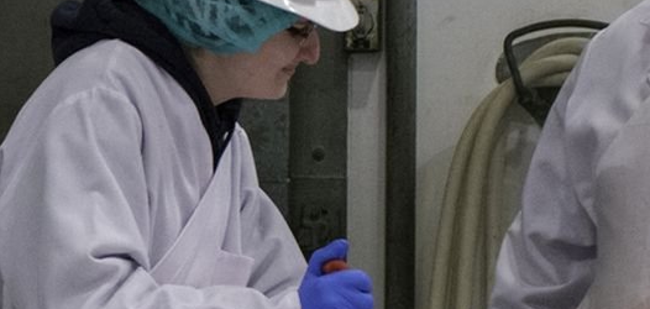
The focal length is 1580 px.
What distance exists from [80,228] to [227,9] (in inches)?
15.1

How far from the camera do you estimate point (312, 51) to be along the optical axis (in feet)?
7.75

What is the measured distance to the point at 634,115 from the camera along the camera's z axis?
263 centimetres

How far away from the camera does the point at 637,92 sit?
2.69 meters

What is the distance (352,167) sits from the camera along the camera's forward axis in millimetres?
3839

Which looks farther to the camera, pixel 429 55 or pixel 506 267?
pixel 429 55

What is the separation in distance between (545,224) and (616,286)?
0.26 meters

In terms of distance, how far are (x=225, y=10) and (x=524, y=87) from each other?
5.33 ft

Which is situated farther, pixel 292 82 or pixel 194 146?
pixel 292 82

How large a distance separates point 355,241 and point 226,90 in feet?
5.20

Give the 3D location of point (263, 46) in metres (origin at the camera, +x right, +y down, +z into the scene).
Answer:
(-0.09, -0.16, 2.28)

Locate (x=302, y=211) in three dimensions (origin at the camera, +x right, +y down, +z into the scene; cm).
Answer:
(-6, 14, 382)

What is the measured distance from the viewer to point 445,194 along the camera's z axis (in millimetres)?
3740

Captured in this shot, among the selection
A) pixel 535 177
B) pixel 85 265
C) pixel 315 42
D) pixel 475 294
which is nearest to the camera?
pixel 85 265

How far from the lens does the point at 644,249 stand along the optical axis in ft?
8.45

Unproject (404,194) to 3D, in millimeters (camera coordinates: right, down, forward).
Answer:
(189, 95, 3755)

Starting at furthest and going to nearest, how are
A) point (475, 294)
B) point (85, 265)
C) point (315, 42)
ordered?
point (475, 294) → point (315, 42) → point (85, 265)

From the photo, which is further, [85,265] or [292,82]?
[292,82]

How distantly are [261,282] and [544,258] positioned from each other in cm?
63

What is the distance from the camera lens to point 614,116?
8.95 feet

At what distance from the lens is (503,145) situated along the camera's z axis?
12.5 ft

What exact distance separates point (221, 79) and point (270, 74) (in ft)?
0.23

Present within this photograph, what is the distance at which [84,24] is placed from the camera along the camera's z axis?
2.26 meters
